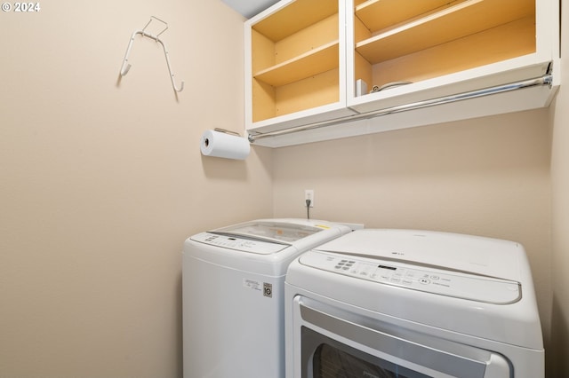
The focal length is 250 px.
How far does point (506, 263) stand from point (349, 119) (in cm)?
88

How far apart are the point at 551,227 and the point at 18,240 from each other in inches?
78.7

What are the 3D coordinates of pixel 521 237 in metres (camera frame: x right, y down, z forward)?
(1.03, 0.21, 1.08)

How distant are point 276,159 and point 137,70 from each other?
1050 millimetres

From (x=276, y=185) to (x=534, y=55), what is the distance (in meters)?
1.47

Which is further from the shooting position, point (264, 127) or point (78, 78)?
point (264, 127)

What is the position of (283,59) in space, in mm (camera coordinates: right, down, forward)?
(-10, -952, 1839)

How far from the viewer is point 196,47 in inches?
55.4

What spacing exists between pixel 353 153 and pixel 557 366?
124cm

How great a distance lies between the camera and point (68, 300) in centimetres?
97

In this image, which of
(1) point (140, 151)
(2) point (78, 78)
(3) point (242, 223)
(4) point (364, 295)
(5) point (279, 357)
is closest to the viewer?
(4) point (364, 295)

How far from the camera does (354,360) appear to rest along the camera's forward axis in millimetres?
699

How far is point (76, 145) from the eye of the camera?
99 cm

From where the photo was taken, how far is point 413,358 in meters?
0.57

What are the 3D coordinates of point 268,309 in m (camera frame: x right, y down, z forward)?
(-0.06, 0.41, 0.86)

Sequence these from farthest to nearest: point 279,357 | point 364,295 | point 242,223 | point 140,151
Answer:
point 242,223
point 140,151
point 279,357
point 364,295

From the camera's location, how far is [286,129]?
1532mm

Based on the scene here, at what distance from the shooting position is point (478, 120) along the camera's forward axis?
3.86ft

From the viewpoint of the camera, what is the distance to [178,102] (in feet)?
4.35

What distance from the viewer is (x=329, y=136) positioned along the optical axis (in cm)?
160

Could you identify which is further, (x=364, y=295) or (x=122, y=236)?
(x=122, y=236)

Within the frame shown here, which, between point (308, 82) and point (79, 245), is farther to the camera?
point (308, 82)

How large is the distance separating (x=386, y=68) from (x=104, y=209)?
5.21ft
